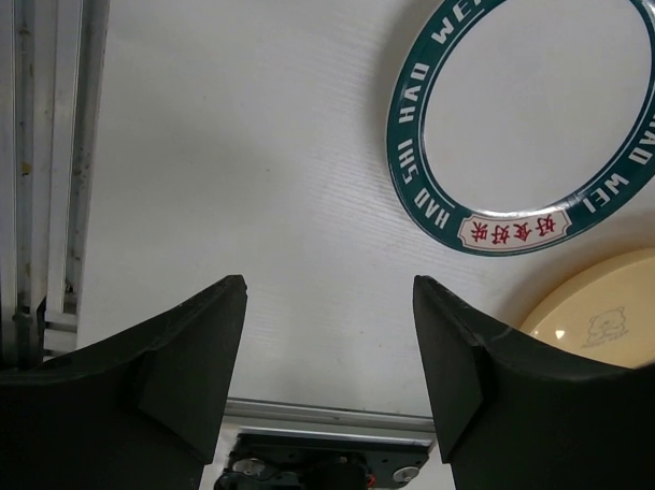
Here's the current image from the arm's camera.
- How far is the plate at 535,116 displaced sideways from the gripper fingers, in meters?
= right 0.11
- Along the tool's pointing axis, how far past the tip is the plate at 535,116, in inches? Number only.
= 5
